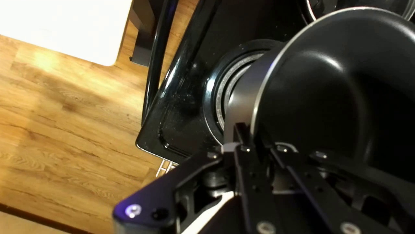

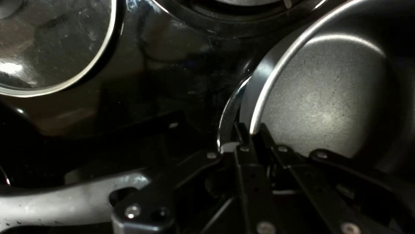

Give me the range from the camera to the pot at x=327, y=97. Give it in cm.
21.6
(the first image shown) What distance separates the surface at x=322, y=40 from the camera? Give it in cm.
21.4
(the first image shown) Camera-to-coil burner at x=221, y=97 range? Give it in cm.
35.0
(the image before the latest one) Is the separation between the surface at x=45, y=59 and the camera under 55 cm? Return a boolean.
false
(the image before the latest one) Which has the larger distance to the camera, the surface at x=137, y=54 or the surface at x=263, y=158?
surface at x=137, y=54
